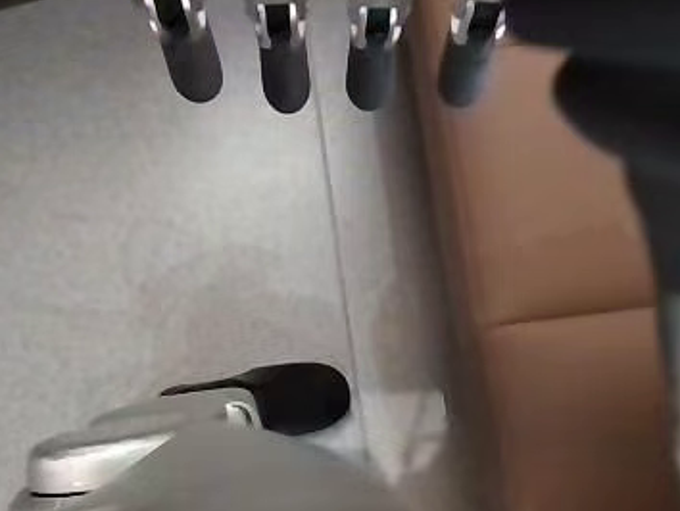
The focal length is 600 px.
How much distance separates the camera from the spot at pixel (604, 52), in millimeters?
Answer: 77 mm.
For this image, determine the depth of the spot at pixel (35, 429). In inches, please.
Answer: The camera is 25.9 in from the spot at pixel (35, 429).
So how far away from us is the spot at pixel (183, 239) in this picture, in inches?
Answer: About 27.2 in from the camera.
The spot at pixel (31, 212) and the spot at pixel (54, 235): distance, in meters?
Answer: Approximately 0.040 m.
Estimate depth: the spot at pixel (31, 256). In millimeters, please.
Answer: Depth: 684 mm.
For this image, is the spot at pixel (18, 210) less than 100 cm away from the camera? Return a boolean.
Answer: true
